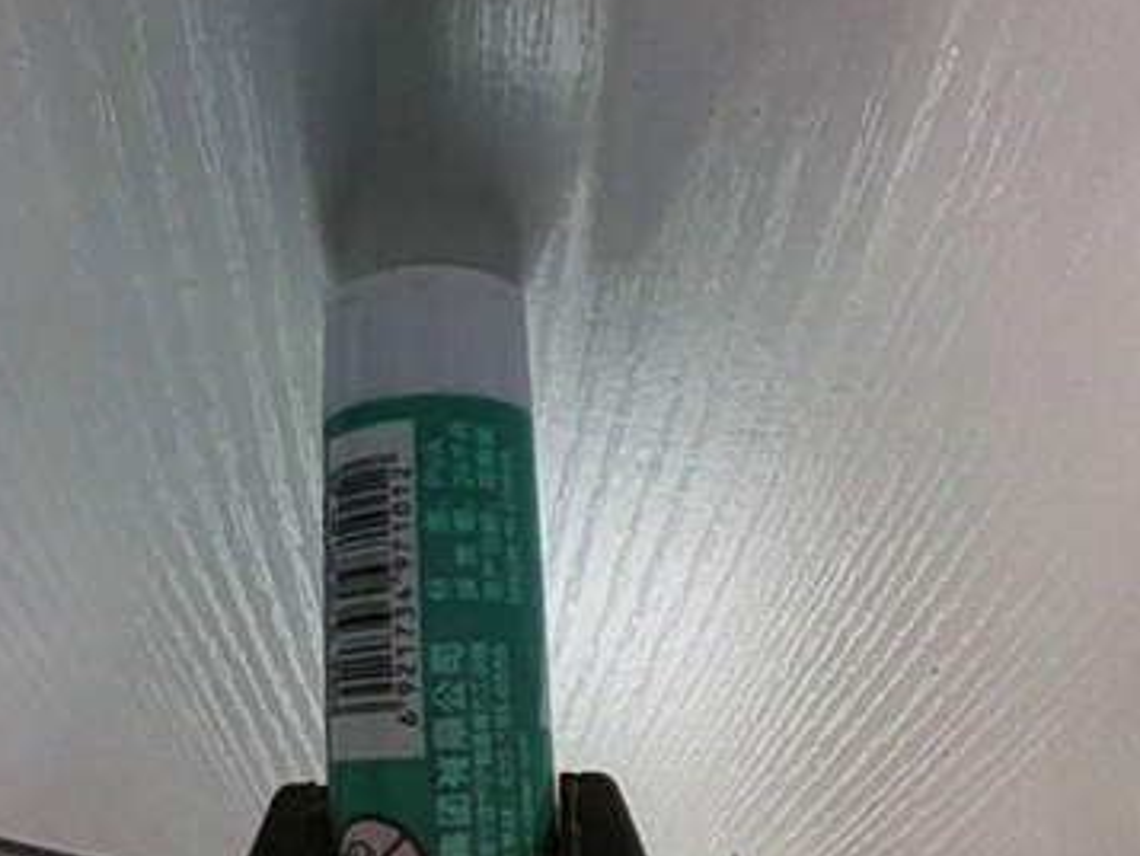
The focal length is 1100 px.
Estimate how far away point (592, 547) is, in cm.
13.8
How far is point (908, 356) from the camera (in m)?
0.109
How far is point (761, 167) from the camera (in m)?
0.095
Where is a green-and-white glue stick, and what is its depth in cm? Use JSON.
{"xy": [432, 538], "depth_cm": 8.7}
